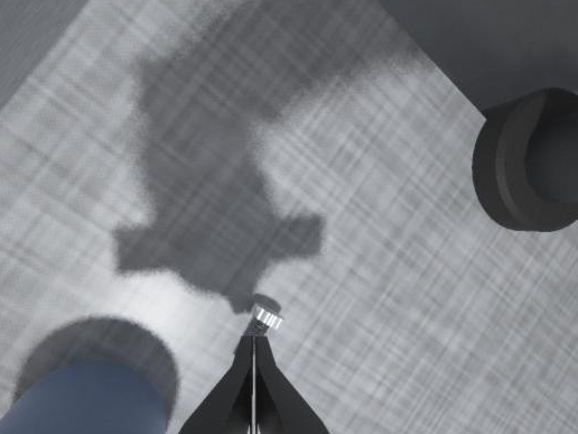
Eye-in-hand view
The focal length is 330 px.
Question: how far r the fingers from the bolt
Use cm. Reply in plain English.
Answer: The gap from the gripper tips to the bolt is around 3.6 cm.

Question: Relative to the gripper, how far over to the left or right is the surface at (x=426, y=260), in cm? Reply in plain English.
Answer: The left/right displacement of the surface at (x=426, y=260) relative to the tool tip is 11.1 cm right.

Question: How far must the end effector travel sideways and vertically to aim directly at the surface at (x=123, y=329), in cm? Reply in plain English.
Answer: Aiming the tool tip at the surface at (x=123, y=329) without moving forward requires 6.8 cm left and 0.2 cm up.

